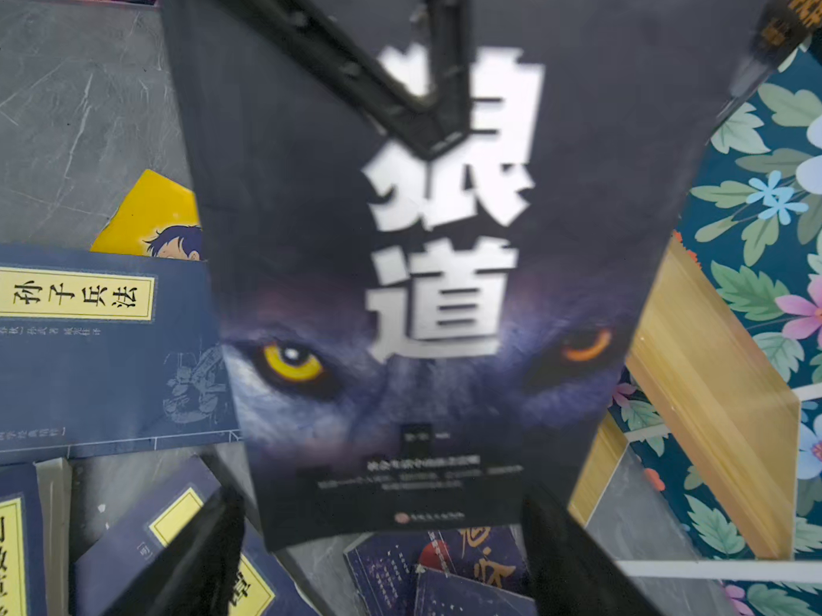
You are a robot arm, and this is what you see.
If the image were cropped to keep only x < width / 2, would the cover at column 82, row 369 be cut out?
No
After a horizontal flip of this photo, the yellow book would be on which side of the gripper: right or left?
Right
